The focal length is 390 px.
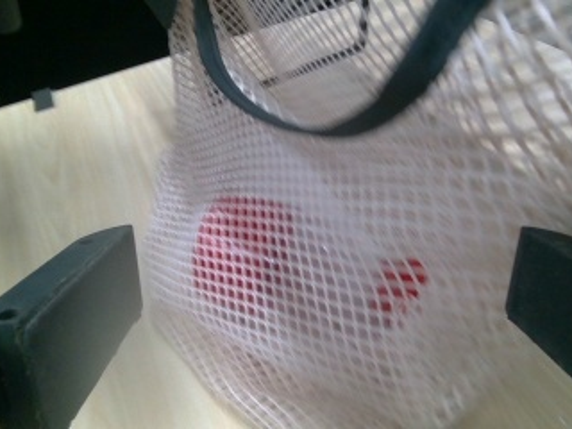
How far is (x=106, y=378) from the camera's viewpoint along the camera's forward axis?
225 millimetres

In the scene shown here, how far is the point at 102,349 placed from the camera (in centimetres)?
7.7

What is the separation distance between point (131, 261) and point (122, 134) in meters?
0.334

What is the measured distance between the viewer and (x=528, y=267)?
8.4 centimetres

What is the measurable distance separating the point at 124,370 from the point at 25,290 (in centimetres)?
18.8

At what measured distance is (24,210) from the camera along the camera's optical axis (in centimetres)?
32.3

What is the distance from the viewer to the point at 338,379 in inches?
7.82

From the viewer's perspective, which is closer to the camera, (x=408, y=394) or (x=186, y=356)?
(x=408, y=394)

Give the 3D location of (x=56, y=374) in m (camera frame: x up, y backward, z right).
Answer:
(-0.026, -0.063, -0.037)

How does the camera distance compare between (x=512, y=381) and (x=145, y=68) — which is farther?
(x=145, y=68)

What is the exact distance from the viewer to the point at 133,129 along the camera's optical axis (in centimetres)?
39.0

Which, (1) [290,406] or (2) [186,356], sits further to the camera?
(2) [186,356]

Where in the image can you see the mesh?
(445, 206)

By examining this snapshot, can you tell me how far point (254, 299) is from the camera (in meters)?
0.223

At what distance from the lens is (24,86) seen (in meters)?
1.150

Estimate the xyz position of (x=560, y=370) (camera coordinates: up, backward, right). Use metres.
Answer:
(-0.084, -0.207, 0.148)

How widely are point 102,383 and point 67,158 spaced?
0.232m
